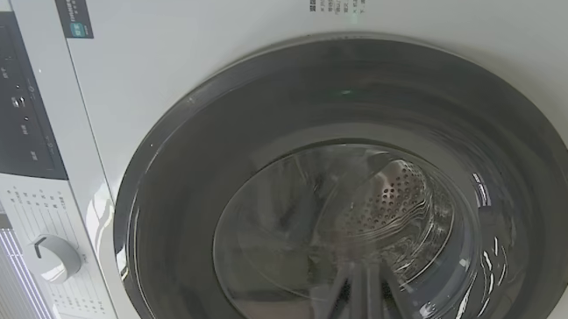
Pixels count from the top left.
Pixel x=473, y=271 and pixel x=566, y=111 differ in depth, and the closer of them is pixel x=566, y=111.
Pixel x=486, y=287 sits 18 inches from the camera.
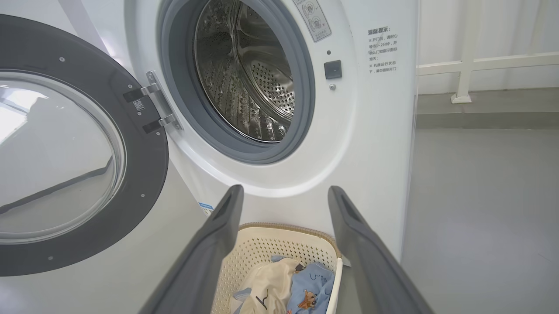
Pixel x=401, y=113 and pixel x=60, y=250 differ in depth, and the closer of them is pixel x=401, y=113.
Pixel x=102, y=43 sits 18 inches from the camera.
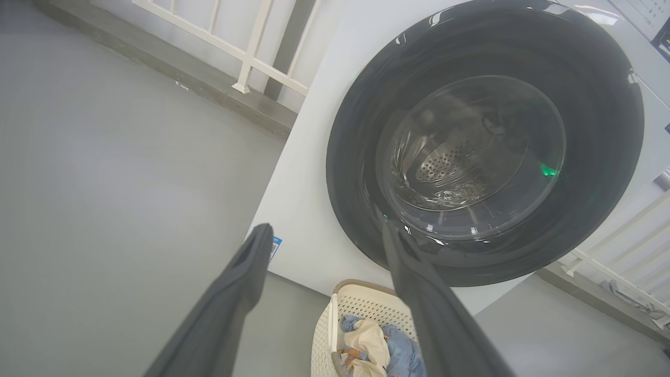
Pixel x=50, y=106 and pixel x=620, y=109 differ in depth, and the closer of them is pixel x=620, y=109.
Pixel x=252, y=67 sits 48 inches from the camera.
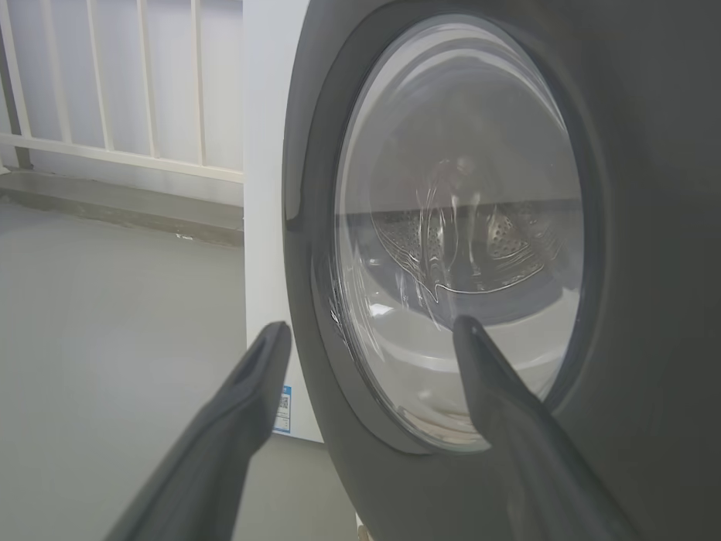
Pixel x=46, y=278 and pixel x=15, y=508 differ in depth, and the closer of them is pixel x=15, y=508.
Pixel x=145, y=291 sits 43 inches from the camera.
